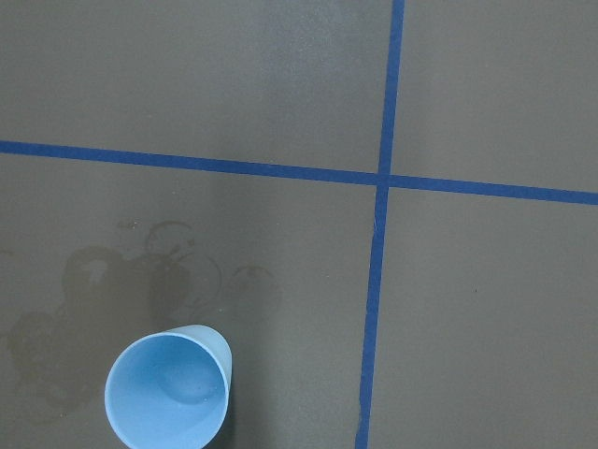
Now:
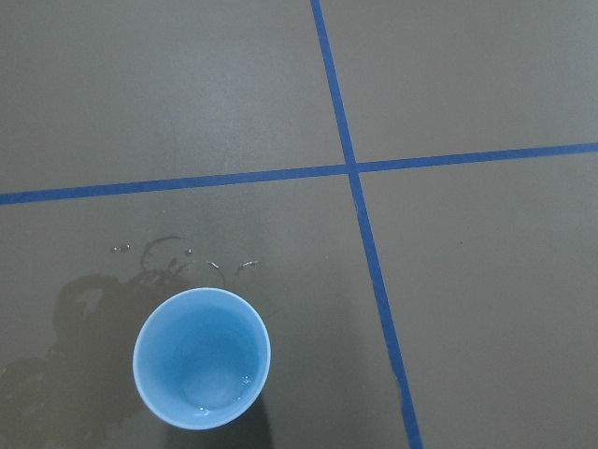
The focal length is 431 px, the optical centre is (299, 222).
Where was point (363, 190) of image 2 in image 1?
[388, 209]
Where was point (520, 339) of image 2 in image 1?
[499, 400]
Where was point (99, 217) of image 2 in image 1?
[111, 187]
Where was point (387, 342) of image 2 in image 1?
[363, 373]
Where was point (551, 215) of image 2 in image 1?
[593, 281]
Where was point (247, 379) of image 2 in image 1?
[222, 379]
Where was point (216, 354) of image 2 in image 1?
[200, 348]
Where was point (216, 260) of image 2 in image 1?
[217, 256]
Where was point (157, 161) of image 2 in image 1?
[175, 133]
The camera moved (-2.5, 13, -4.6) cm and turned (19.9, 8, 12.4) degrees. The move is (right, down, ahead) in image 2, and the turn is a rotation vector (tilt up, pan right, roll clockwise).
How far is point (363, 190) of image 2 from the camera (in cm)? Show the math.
Same point in image 1: (388, 209)
Lens distortion: small
With the camera's turn undone = (388, 209) rotated by (-19.9, -8, -12.4) degrees = (341, 348)
Shift in y = 348 − 190 = 158 px
Pixels from centre = 348 − 222 = 126 px
Depth = (focal length × move down − pixels from centre × move ahead) / shift = (431 × 13 − 126 × (-4.6)) / 158 = (5603 − (-579.6)) / 158 = 6182.6 / 158 = 39.1 cm
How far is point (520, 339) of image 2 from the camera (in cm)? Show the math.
Same point in image 1: (499, 400)
Lens distortion: small
With the camera's turn undone = (499, 400) rotated by (-19.9, -8, -12.4) degrees = (518, 538)
Shift in y = 538 − 339 = 199 px
Pixels from centre = 538 − 222 = 316 px
Depth = (focal length × move down − pixels from centre × move ahead) / shift = (431 × 13 − 316 × (-4.6)) / 199 = (5603 − (-1453.6)) / 199 = 7056.6 / 199 = 35.5 cm
